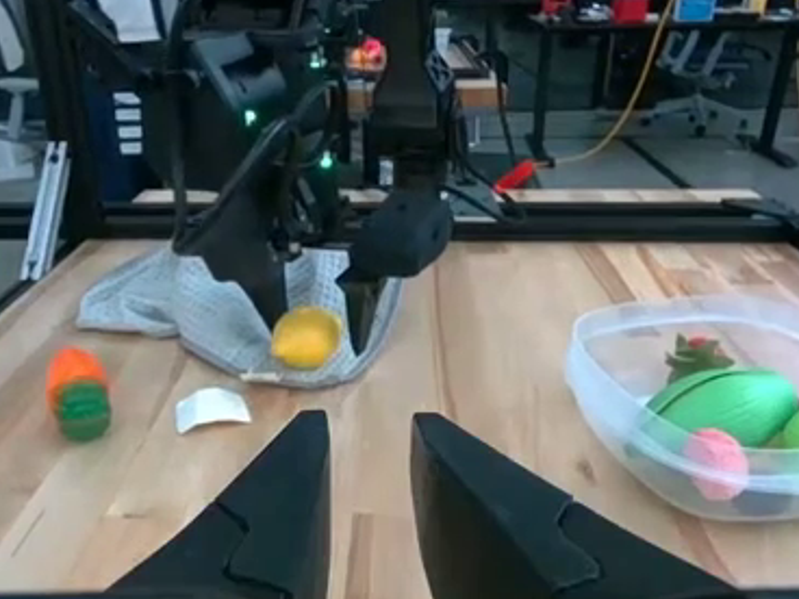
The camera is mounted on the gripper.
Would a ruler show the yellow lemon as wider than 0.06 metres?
nope
